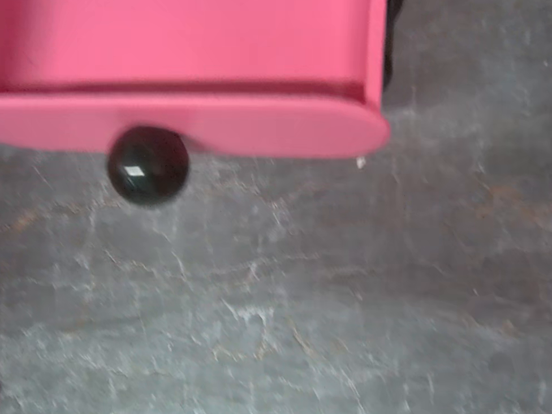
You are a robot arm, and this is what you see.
[request] open gripper how much for the black knob located at <149, 155>?
a) 28 mm
b) 15 mm
[reply] a
[request] depth from camera for the black knob located at <149, 155>
a) 235 mm
b) 138 mm
[reply] b
